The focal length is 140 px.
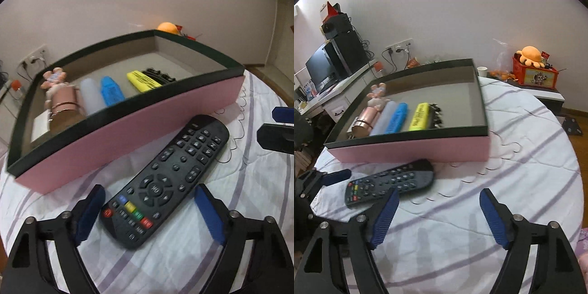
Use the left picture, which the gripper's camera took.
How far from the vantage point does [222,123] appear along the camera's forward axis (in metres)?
0.147

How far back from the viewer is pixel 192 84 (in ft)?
0.355

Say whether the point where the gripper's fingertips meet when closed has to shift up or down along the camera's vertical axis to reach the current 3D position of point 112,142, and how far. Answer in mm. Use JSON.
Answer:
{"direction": "up", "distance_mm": 40}

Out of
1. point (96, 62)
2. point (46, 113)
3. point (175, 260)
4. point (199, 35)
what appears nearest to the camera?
point (175, 260)

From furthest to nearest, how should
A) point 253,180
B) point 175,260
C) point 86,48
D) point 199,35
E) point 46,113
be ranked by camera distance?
point 199,35 → point 86,48 → point 46,113 → point 253,180 → point 175,260

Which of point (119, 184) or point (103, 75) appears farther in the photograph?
point (103, 75)

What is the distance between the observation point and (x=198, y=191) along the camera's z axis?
10.2 centimetres

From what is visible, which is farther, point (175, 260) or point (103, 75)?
point (103, 75)

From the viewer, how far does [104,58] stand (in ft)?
0.786

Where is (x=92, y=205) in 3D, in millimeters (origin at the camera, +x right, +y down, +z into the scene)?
(-39, 42, 88)

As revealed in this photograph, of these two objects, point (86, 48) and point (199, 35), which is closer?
point (86, 48)

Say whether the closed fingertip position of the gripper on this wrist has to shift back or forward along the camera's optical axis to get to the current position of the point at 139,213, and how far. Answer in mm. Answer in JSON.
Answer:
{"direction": "back", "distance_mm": 33}

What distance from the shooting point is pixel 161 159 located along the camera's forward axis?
0.117 m

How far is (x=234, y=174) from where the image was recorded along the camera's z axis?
0.113m

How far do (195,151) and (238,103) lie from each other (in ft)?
0.395

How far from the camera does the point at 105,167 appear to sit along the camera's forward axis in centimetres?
13.0

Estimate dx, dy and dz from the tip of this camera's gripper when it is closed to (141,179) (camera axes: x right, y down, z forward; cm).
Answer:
(-0.6, -1.1, -2.0)

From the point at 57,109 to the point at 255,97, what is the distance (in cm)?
27.7

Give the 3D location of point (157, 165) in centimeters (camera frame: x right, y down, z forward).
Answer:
(0.8, 1.5, 11.4)

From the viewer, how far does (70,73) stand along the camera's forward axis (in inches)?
8.88

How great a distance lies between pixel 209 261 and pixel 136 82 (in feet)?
0.715

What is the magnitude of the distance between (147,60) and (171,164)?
0.232 metres

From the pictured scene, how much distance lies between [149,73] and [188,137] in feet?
0.407

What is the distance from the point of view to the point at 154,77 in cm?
18.4

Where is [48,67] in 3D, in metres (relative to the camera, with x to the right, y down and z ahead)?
(-0.200, -0.161, 0.194)

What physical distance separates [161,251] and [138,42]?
352 millimetres

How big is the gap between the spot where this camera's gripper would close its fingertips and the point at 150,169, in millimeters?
24
